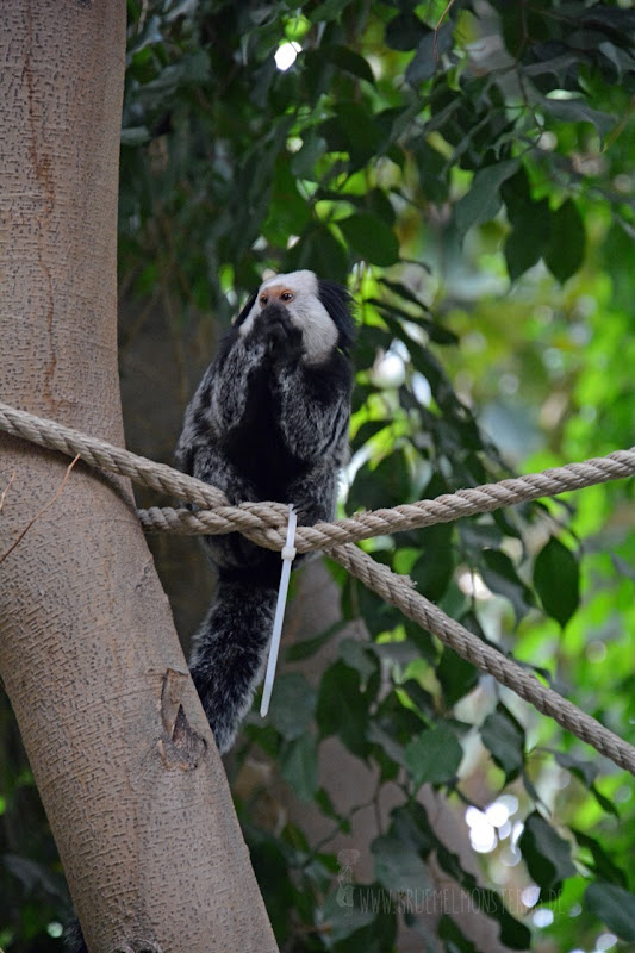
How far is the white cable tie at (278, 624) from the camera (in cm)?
419.7
